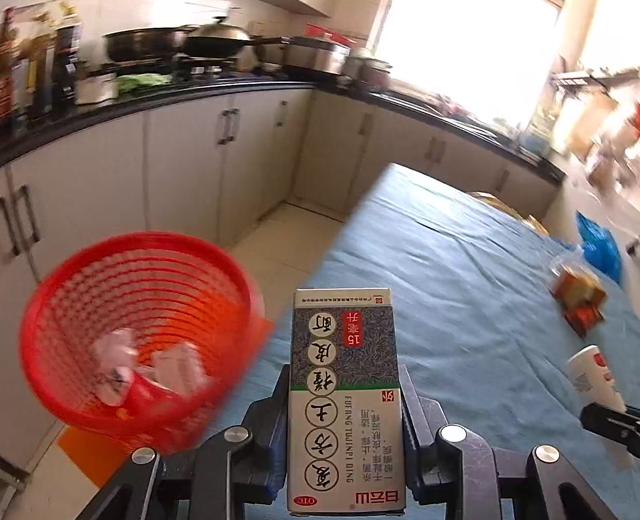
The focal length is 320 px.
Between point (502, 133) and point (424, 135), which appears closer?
point (424, 135)

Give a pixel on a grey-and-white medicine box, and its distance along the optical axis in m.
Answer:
(346, 397), 0.092 m

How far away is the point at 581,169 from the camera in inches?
43.89

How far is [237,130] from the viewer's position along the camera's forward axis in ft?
3.570

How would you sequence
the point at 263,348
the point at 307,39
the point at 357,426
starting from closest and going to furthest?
the point at 357,426, the point at 263,348, the point at 307,39

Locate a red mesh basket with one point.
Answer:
(136, 330)

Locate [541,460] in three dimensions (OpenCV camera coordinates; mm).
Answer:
(55, 49, 53)

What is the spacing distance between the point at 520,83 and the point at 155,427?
2406 millimetres

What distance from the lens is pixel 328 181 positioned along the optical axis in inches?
71.51

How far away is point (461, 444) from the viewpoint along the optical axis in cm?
6.6

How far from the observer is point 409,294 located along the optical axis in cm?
30.4

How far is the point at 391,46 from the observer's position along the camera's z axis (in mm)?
1807

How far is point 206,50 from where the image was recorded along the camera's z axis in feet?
3.309

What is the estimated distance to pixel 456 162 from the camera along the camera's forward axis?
1497 millimetres

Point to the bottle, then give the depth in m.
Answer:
(592,377), 0.139 m

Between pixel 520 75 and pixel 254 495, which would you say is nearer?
pixel 254 495

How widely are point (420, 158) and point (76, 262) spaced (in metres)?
1.617

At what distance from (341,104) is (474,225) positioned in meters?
1.316

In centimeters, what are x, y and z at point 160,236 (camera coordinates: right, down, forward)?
(-16.0, -2.6, 28.9)

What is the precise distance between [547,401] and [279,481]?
0.284 m

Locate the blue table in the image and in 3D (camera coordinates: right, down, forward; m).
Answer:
(450, 299), at (0.139, 0.041, 0.315)
